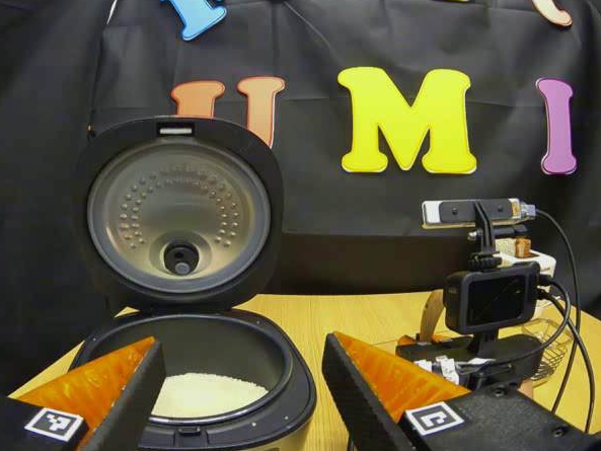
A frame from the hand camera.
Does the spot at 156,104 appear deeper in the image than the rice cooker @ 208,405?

yes

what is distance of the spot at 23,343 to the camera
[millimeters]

Its depth is about 582 mm.

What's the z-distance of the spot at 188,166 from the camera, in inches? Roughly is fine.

I'd say 11 in.

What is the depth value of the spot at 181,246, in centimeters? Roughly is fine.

About 31 cm.

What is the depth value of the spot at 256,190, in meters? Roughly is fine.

About 0.30 m.

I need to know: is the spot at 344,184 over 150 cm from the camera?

no

